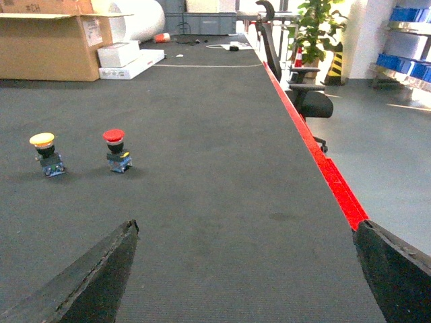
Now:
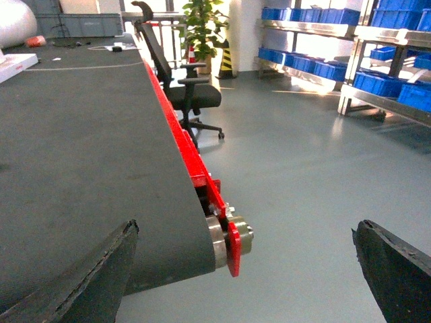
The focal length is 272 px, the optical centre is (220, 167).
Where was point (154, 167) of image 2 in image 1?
[301, 206]
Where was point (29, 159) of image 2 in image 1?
[162, 167]
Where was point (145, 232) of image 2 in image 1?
[309, 314]
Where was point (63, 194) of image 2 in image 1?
[200, 224]
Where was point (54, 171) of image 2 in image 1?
[188, 188]
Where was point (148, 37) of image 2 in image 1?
[267, 37]
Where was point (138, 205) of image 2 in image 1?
[291, 263]
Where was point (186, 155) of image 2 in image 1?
[338, 195]
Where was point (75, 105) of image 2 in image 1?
[200, 108]
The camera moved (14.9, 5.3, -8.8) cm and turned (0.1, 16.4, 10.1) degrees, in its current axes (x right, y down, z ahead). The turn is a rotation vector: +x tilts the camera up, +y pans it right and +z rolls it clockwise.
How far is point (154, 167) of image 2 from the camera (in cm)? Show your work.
In image 1: (301, 206)
Lens distortion: small
Without the rotation = (301, 206) rotated by (-0.1, -16.4, -10.1) degrees = (227, 197)
Disparity in x = 227 − 154 = 73 px
Pixels from centre = 227 − 220 = 7 px
Depth = (focal length × move right − pixels from centre × move ahead) / disparity = (272 × 14.9 − 7 × (-8.8)) / 73 = (4052.8 − (-61.6)) / 73 = 4114.4 / 73 = 56.4 cm
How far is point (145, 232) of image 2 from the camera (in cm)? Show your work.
In image 1: (309, 314)
Lens distortion: small
Without the rotation = (309, 314) rotated by (-0.1, -16.4, -10.1) degrees = (251, 295)
Disparity in x = 251 − 145 = 106 px
Pixels from centre = 251 − 220 = 31 px
Depth = (focal length × move right − pixels from centre × move ahead) / disparity = (272 × 14.9 − 31 × (-8.8)) / 106 = (4052.8 − (-272.8)) / 106 = 4325.6 / 106 = 40.8 cm
